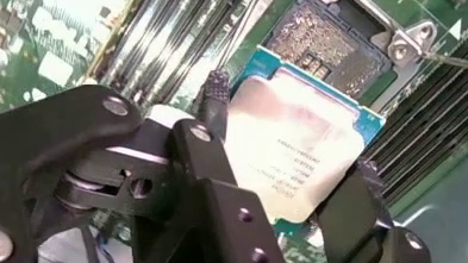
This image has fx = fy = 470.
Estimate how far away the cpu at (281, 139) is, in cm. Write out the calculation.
Physical size ≈ 4.2 cm
Endpoints: (228, 104), (340, 178)
Apparent size = √((340 − 228)² + (178 − 104)²) = 134 px
Distance from the camera = focal length × physical size / apparent size = 470 × 4.2 / 134 = 14.7 cm
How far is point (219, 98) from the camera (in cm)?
13.2
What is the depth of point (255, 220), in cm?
8.6
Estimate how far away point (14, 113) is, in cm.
8.6
